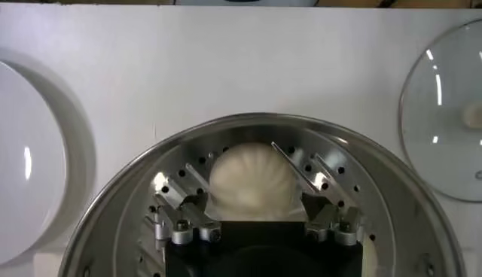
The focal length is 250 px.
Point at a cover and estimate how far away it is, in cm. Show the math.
Location: (444, 120)
Endpoints: (440, 36), (440, 193)
Span in the image = 193 - 36 = 157 px
Real span: about 24.8 cm
Distance = focal length * real span / span in the image = 250 * 24.8 / 157 = 39.5 cm
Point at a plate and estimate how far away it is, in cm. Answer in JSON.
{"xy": [30, 189], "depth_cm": 36.8}
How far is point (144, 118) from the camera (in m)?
0.37
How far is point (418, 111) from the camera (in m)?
0.39
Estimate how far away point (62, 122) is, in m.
0.37
